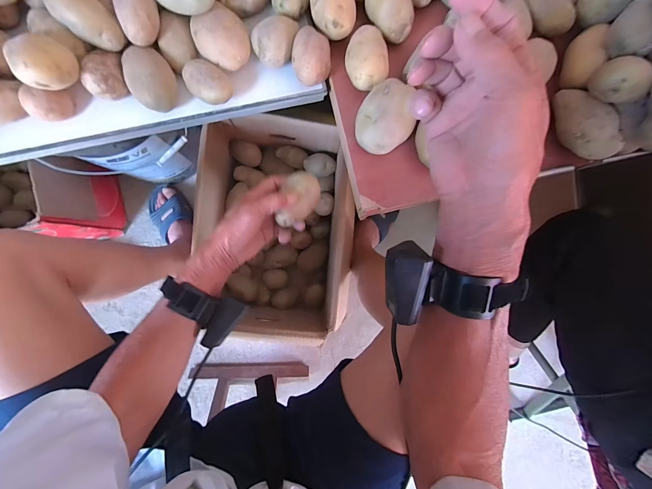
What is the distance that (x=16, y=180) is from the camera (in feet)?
2.304

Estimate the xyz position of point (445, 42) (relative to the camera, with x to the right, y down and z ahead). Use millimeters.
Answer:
(84, -142, 213)

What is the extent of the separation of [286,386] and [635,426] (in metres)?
0.663

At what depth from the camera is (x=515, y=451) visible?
840mm

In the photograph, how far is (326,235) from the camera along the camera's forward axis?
750 millimetres

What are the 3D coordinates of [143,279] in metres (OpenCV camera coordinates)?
(-0.321, 0.061, 0.533)

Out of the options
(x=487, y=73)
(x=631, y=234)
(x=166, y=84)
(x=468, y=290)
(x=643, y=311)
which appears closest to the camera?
(x=487, y=73)

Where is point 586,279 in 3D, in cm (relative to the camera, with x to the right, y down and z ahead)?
(46.3, 6.3, 54.1)

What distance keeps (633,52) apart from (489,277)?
0.377 metres

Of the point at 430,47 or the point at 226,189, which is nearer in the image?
the point at 430,47

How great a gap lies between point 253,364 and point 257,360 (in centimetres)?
1.3

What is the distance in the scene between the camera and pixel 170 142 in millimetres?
635

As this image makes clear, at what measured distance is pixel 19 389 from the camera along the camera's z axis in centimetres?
32.7

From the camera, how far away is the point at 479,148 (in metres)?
0.207

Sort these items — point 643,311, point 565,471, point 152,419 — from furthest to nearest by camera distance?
point 565,471 → point 643,311 → point 152,419

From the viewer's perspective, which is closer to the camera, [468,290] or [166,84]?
[468,290]

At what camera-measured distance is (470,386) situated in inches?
10.07

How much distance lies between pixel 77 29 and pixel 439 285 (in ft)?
1.608

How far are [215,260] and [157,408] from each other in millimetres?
183

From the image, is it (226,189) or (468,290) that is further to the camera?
(226,189)

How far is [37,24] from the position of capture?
1.224 feet

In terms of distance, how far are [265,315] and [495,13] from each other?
0.618m

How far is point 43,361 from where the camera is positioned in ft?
1.126
